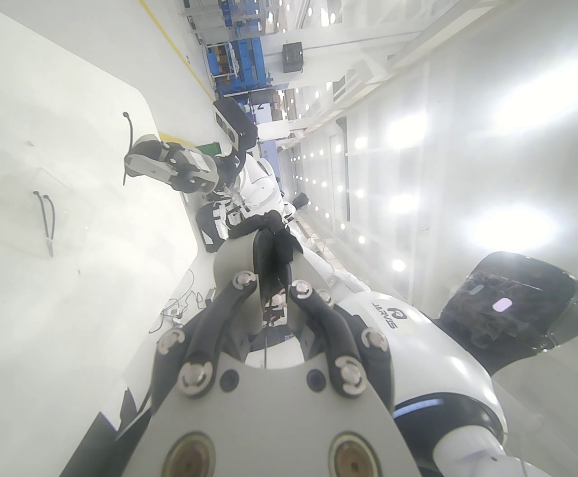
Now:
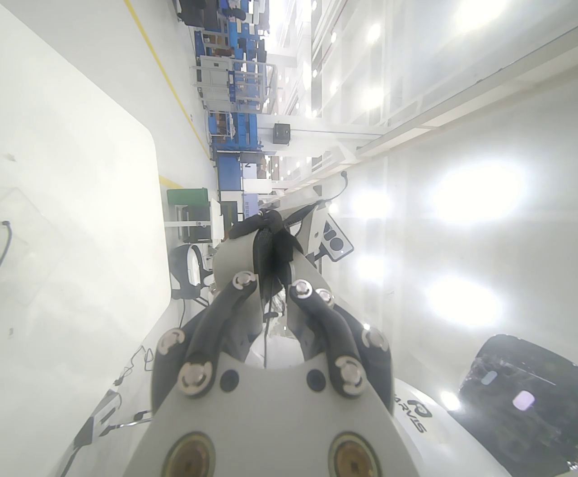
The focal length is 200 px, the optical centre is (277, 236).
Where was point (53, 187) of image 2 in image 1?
[70, 163]
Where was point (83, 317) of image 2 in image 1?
[127, 262]
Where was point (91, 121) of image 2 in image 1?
[82, 94]
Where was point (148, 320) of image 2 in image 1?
[182, 265]
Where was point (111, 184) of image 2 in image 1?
[118, 153]
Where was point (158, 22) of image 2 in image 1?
out of view
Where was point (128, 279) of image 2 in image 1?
[157, 234]
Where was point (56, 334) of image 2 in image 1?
[111, 273]
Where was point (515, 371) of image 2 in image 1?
[501, 282]
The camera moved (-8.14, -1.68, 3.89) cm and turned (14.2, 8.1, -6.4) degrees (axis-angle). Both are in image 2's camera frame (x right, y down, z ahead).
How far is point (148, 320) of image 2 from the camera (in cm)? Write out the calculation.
In image 1: (182, 265)
Lens distortion: small
Without the rotation = (182, 265) rotated by (-14.2, -8.1, 6.4) degrees = (130, 309)
Parallax in x = 130 - 148 = -18 px
Pixels from centre = 130 - 277 = -147 px
Depth = (focal length · move right - pixels from centre · move ahead) / parallax = (200 · (-8.14) - (-147) · 3.89) / (-18) = (-1628 - (-571.83)) / (-18) = -1056.17 / (-18) = 58.7 cm
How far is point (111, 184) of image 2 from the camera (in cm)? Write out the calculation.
In image 1: (118, 153)
Lens distortion: small
Without the rotation = (118, 153) rotated by (-14.2, -8.1, 6.4) degrees = (91, 181)
Parallax in x = 91 - 111 = -20 px
Pixels from centre = 91 - 277 = -186 px
Depth = (focal length · move right - pixels from centre · move ahead) / parallax = (200 · (-8.14) - (-186) · 3.89) / (-20) = (-1628 - (-723.54)) / (-20) = -904.46 / (-20) = 45.2 cm
